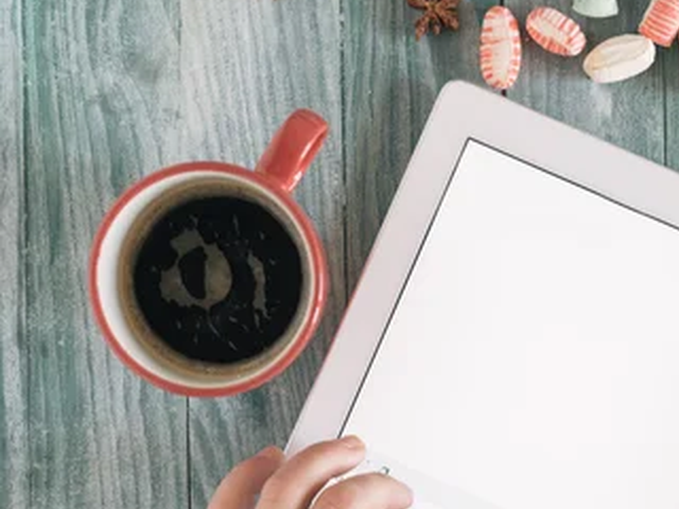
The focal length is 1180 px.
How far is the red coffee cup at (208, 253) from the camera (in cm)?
60.8
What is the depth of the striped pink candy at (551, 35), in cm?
72.1
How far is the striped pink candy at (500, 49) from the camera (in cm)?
72.1
